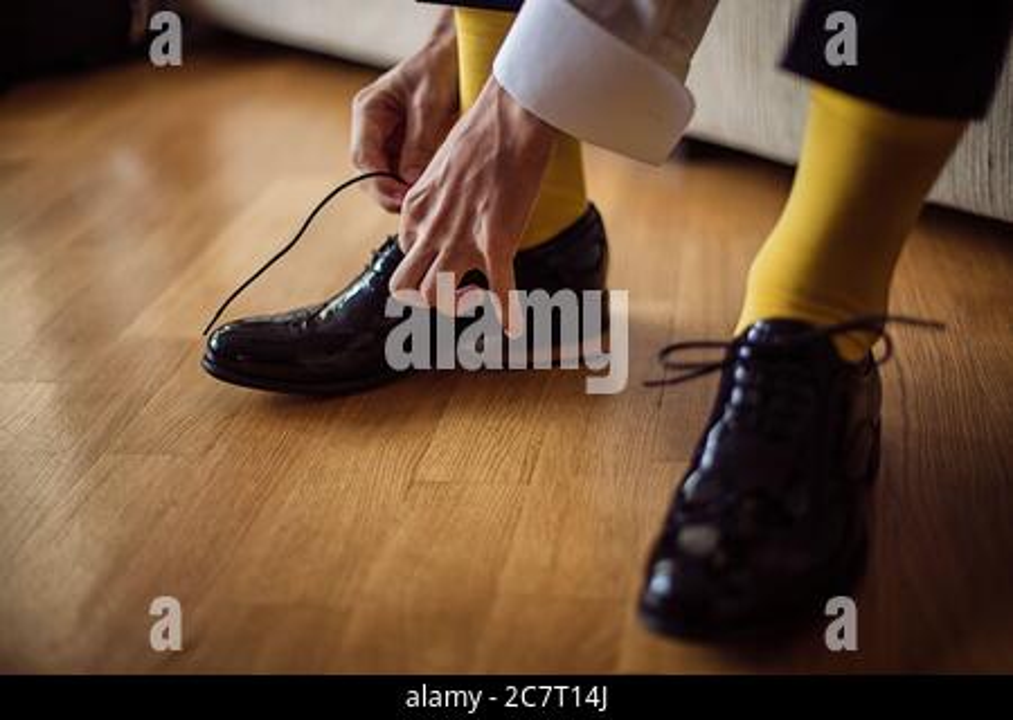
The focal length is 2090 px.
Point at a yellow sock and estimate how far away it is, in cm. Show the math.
Position in the image: (847, 214)
Opposite edges: (798, 318), (897, 113)
Size in pixels = sqrt((897 - 798)**2 + (318 - 113)**2) = 228 px
Real size ~ 12.6 cm
Distance = focal length * real size / size in pixels = 2090 * 12.6 / 228 = 115.5 cm
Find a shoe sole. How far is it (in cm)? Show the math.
Position in the image: (372, 379)
Opposite edges: (210, 374), (597, 356)
Size in pixels = sqrt((597 - 210)**2 + (374 - 356)**2) = 387 px
Real size ~ 26.2 cm
Distance = focal length * real size / size in pixels = 2090 * 26.2 / 387 = 141.5 cm
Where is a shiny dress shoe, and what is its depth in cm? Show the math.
Position in the image: (365, 325)
Opposite edges: (212, 374), (604, 244)
Size in pixels = sqrt((604 - 212)**2 + (374 - 244)**2) = 413 px
Real size ~ 26.8 cm
Distance = focal length * real size / size in pixels = 2090 * 26.8 / 413 = 135.6 cm
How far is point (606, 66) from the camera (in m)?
1.204
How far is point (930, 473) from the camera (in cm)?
125.8
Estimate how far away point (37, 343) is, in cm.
147.2
